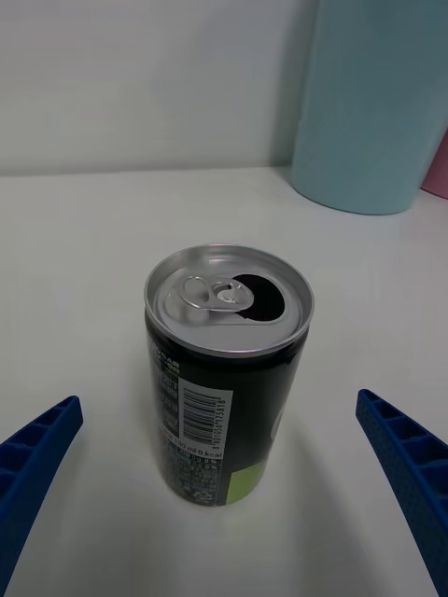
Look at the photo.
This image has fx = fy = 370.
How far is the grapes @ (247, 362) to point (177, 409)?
grapes not visible
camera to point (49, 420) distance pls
13.3 centimetres
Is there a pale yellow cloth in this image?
no
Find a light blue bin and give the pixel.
(369, 104)
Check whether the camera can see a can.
yes
